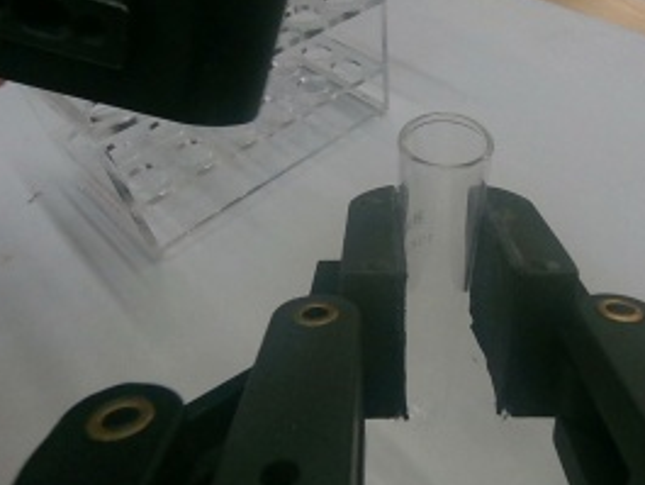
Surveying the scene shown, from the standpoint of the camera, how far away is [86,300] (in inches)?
9.47

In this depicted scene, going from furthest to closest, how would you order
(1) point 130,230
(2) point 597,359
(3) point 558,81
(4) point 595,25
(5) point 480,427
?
1. (4) point 595,25
2. (3) point 558,81
3. (1) point 130,230
4. (5) point 480,427
5. (2) point 597,359

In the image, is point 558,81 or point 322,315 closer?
point 322,315

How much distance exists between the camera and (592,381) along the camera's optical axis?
0.209ft

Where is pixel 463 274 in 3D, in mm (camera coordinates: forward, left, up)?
(92, -25, -6)

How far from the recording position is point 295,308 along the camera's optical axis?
0.077m

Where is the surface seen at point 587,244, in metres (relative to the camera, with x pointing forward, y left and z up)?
(0.226, -0.120, -0.001)

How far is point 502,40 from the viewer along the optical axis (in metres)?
0.351

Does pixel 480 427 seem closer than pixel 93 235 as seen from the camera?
Yes

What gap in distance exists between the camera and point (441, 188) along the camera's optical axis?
0.272 ft

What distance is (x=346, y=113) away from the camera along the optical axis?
12.04 inches

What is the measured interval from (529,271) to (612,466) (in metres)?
0.028

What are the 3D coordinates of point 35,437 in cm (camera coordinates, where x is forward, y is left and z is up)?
(20.2, 10.0, -6.9)

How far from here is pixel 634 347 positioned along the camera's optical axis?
61mm

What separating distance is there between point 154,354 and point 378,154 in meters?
0.147

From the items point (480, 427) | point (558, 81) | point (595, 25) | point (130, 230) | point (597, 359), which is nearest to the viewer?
point (597, 359)

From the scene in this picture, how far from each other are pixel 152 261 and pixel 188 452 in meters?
0.196

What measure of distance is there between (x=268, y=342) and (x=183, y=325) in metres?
0.164

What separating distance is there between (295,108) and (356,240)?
0.196 meters

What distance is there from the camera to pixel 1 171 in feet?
1.008

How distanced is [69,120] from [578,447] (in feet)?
0.658

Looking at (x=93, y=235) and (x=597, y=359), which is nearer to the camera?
(x=597, y=359)

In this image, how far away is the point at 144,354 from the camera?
218 millimetres
